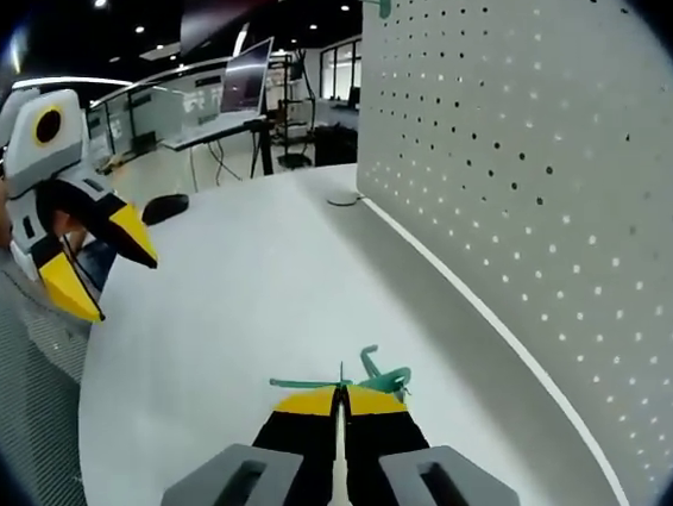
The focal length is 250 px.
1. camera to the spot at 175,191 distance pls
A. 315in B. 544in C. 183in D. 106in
D
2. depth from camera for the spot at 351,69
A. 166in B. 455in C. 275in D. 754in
A
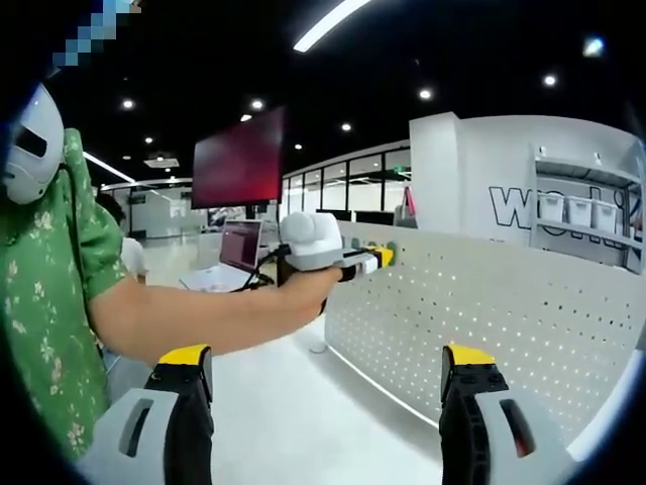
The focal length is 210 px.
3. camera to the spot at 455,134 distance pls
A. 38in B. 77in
B
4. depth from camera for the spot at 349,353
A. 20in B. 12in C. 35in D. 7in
A
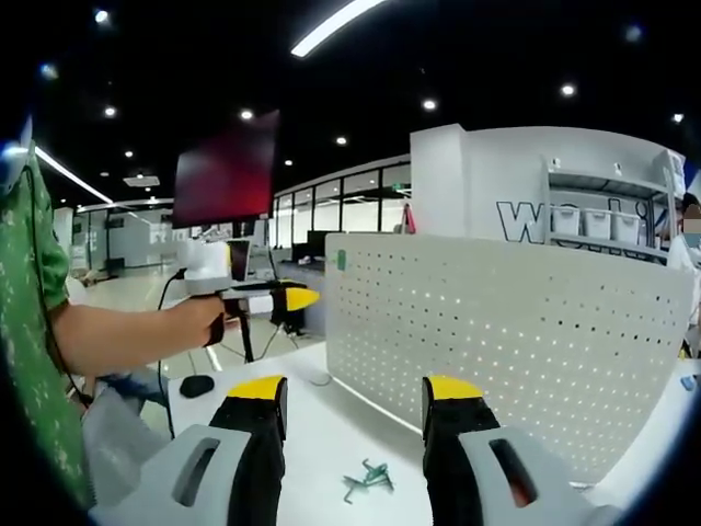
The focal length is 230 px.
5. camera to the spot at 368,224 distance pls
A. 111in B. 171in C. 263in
B
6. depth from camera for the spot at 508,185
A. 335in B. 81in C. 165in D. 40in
B
